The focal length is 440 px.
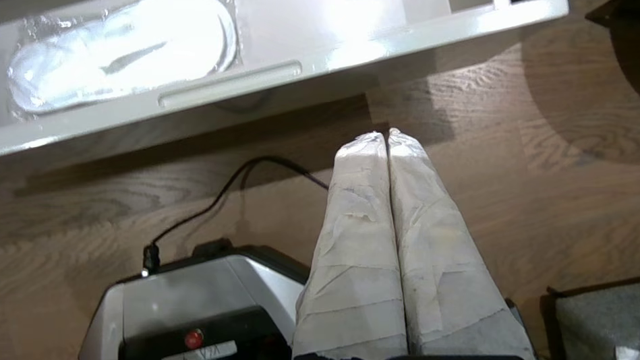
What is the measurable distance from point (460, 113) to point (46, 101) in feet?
2.402

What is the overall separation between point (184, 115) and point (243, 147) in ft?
1.844

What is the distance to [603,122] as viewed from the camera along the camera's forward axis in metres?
0.890

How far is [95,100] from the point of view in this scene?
0.547 m

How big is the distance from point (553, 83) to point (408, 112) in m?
0.315

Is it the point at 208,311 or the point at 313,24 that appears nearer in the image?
the point at 313,24

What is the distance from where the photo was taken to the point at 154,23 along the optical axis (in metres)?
0.525

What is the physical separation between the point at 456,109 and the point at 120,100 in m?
0.715

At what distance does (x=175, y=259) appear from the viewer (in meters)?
0.996

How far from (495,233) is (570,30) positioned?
46.0 cm

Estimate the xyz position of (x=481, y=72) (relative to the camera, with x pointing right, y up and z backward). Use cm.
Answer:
(34.5, 22.9, -90.2)

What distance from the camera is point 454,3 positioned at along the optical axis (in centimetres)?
51.1

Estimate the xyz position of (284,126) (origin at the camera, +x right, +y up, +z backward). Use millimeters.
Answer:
(-77, 116, -951)

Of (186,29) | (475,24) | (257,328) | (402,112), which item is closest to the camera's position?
(475,24)

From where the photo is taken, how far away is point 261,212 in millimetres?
970

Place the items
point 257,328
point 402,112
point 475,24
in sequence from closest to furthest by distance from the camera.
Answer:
1. point 475,24
2. point 257,328
3. point 402,112

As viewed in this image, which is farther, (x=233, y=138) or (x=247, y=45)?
(x=233, y=138)

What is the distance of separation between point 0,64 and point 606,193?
110.5 cm

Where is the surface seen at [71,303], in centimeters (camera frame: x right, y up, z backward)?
(-56.7, -28.1, -102.7)

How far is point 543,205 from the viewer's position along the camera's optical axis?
0.913 meters

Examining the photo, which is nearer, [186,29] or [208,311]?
[186,29]

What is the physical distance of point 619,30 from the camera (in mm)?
872

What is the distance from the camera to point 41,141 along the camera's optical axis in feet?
1.230
